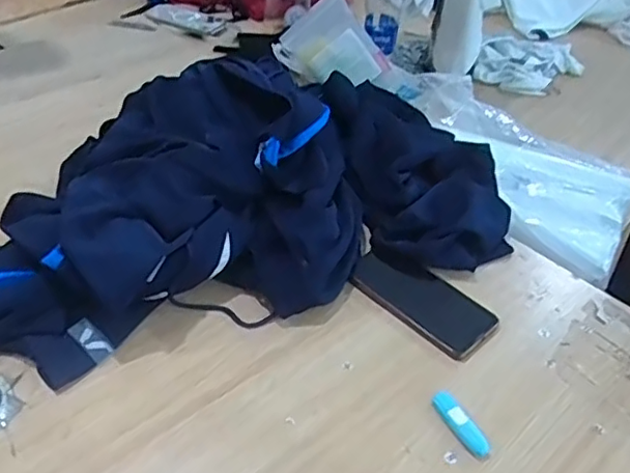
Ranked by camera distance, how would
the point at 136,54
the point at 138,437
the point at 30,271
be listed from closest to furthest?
the point at 138,437 → the point at 30,271 → the point at 136,54

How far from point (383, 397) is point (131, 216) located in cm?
30.8

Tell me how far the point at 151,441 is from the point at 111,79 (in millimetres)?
684

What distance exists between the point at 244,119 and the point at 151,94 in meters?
0.143

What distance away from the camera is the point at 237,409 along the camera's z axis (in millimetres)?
579

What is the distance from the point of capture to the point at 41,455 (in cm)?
53.7

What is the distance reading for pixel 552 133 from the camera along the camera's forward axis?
121.1cm

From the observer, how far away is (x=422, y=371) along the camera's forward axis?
63.6 cm

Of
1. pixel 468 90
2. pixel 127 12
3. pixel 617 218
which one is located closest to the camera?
pixel 617 218

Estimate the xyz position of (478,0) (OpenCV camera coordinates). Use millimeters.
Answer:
(249, -360, 960)

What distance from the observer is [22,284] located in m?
0.621

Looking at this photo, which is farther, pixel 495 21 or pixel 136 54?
pixel 495 21

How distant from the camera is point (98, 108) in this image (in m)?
0.944

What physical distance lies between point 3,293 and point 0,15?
0.858 m

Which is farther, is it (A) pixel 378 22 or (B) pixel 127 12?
(B) pixel 127 12

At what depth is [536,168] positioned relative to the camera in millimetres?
867

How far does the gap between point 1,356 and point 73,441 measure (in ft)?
0.410

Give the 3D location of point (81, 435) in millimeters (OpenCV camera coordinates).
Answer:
(-209, 177, 555)

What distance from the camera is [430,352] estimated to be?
2.126ft

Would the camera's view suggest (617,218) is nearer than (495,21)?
Yes

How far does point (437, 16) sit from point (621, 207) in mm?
465

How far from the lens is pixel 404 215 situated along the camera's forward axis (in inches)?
29.06

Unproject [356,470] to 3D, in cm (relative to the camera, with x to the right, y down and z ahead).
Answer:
(3.6, 20.4, 54.5)
